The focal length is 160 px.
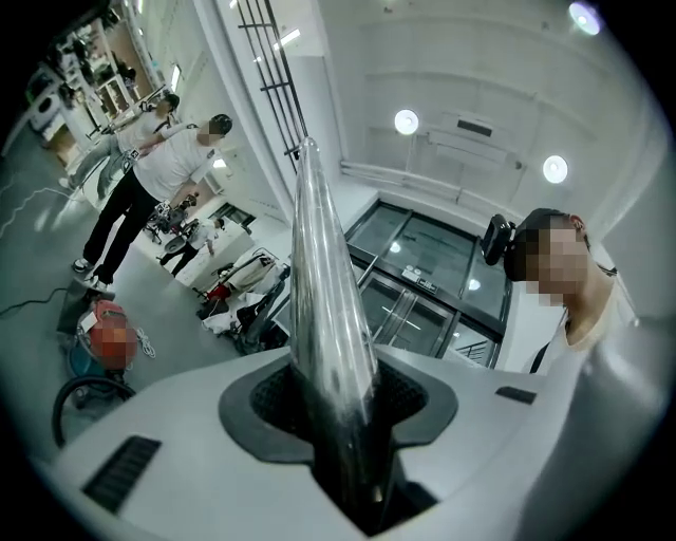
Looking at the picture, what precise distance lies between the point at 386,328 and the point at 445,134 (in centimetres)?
389.0

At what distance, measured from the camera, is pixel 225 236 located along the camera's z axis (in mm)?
3153

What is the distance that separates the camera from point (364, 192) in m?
3.77

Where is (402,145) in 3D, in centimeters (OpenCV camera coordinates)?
(161.7, -294.4, 311.8)

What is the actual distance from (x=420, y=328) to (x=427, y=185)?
2.99m

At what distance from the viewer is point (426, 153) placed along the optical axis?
2880 mm

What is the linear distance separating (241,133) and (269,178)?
2.949 feet

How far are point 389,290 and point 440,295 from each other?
858 millimetres

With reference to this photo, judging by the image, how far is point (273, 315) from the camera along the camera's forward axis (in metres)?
2.75

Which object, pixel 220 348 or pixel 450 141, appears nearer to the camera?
pixel 220 348

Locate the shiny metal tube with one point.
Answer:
(317, 275)

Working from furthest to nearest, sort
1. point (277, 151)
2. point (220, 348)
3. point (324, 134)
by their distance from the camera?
point (324, 134), point (277, 151), point (220, 348)

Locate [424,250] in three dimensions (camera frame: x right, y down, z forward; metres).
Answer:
(1.823, -0.354, 3.043)

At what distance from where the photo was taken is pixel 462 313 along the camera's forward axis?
6.875 ft

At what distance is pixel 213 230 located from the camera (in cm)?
253.4

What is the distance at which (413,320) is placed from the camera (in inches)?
89.34

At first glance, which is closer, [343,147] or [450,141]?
[450,141]

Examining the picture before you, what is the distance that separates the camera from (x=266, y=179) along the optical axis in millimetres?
2521
